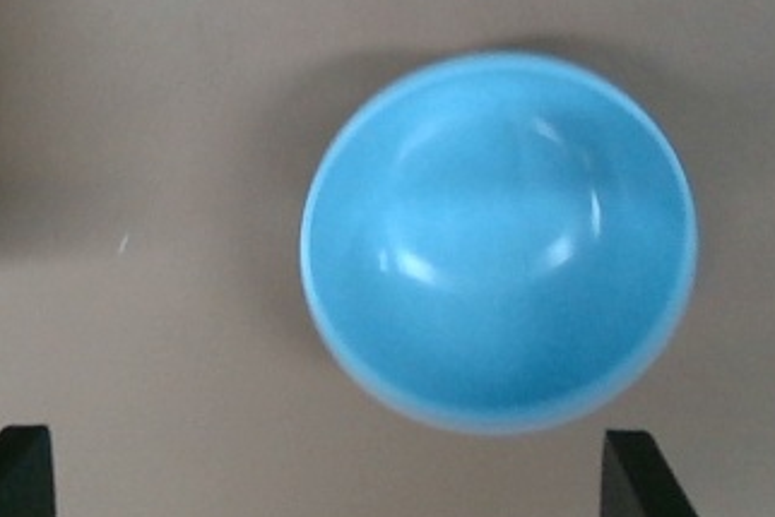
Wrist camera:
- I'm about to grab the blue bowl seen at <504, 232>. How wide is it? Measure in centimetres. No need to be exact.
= 14
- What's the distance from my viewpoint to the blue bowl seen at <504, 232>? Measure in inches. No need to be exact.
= 14
